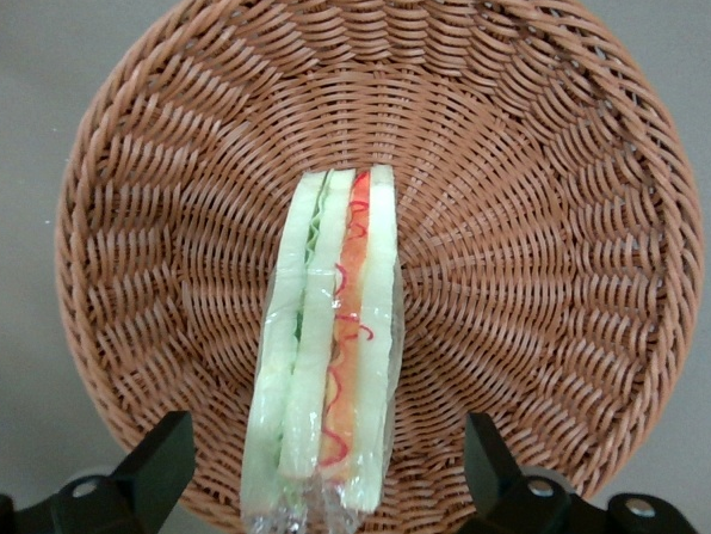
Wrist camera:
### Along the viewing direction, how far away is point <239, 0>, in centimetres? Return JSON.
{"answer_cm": 19.2}

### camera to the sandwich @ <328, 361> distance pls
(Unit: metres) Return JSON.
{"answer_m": 0.166}

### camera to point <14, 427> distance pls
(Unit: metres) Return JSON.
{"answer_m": 0.299}

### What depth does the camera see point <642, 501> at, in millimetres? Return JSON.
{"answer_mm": 94}

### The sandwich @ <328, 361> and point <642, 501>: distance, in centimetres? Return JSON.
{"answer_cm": 10.1}

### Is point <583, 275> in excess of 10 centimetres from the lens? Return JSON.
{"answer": true}

